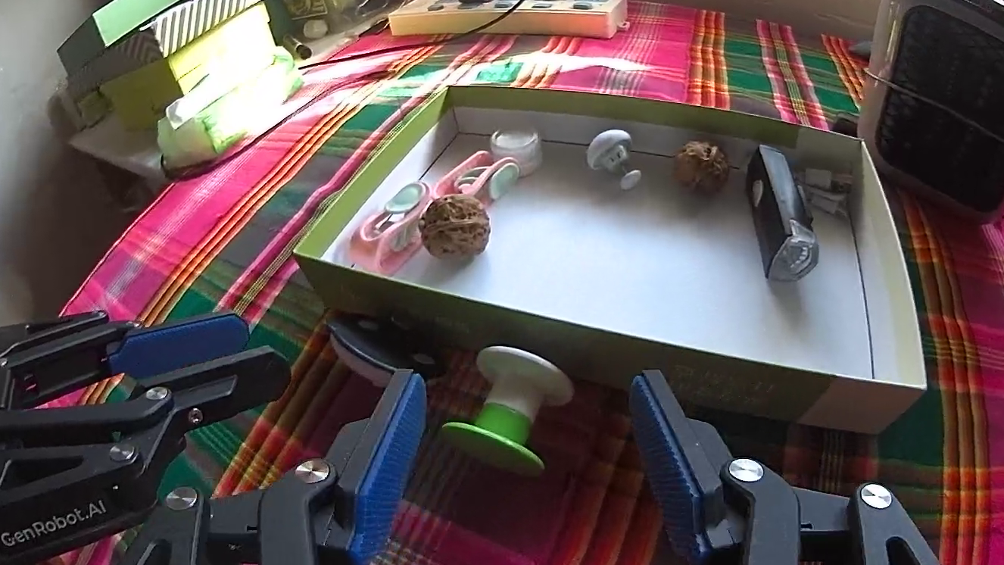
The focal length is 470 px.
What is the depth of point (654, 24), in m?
0.412
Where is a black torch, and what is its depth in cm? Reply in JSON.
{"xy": [781, 208], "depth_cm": 17.3}
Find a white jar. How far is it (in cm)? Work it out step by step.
Location: (516, 149)
Edges: (491, 153), (541, 153)
Size in the image = 541 - 491 = 50 px
True size ≈ 2.6 cm
Distance from the camera = focal length * true size / size in the image = 470 * 2.6 / 50 = 24.4 cm
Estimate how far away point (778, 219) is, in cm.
17.3
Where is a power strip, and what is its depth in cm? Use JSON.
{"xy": [508, 16], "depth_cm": 41.1}
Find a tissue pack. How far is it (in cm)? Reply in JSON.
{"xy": [223, 110], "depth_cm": 32.0}
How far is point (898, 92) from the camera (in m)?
0.179
